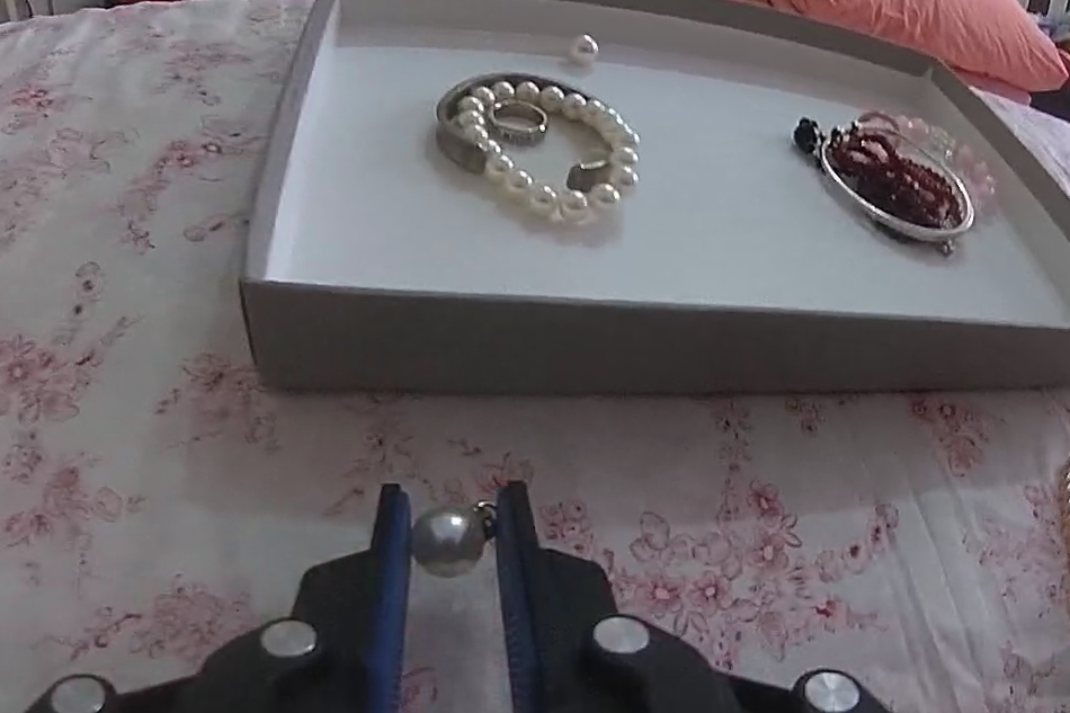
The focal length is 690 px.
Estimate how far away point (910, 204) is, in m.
0.227
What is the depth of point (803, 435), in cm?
16.5
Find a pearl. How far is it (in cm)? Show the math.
Position in the image: (446, 535)
Edge pixels: (449, 506), (449, 577)
Span in the image = 577 - 506 = 71 px
True span ≈ 1.3 cm
Depth = focal length · true span / span in the image = 690 · 1.3 / 71 = 12.6 cm
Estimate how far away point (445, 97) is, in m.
0.235
